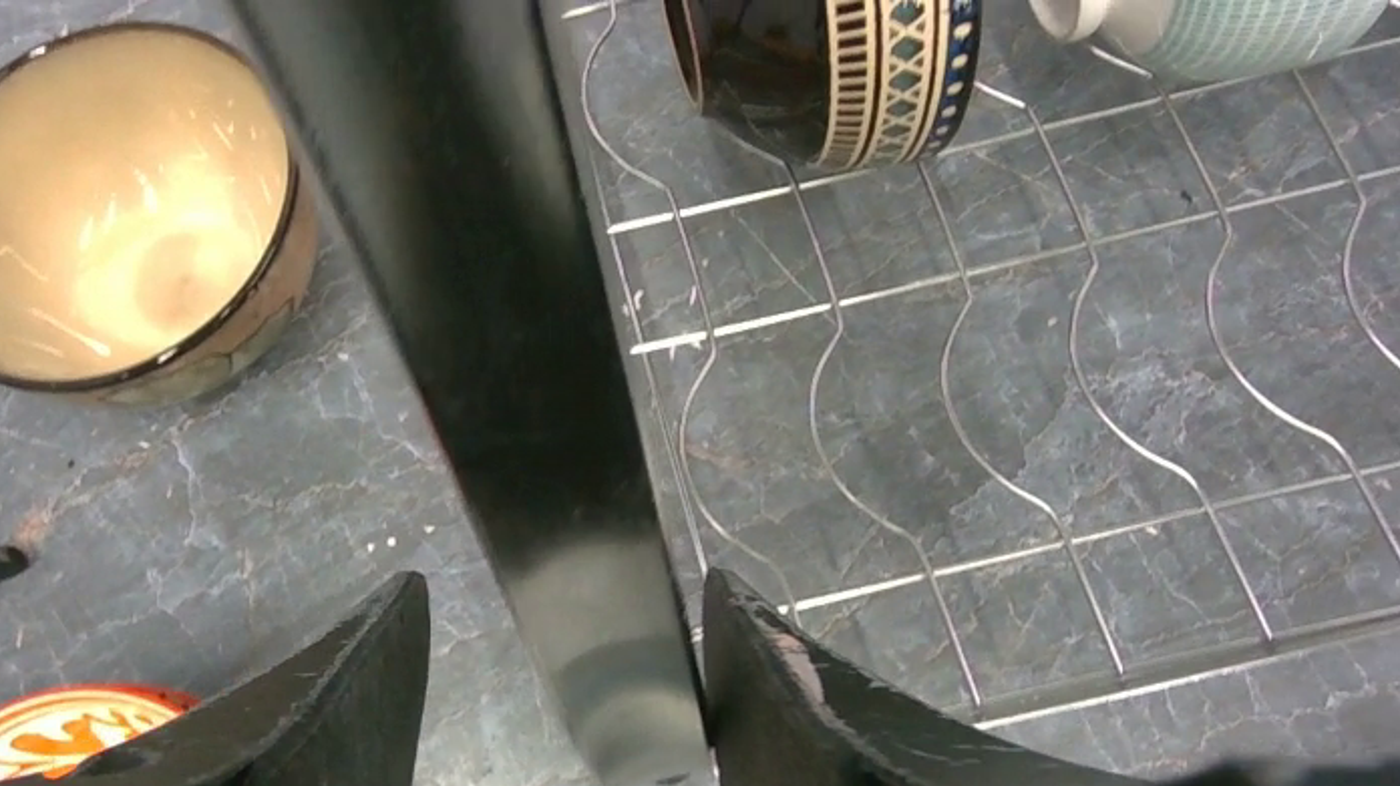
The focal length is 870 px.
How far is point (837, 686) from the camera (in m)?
0.094
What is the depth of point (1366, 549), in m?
0.265
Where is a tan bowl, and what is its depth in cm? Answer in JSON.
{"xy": [111, 210], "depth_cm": 31.1}
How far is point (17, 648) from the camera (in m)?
0.301
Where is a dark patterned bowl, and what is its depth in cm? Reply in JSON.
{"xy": [833, 79], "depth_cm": 20.8}
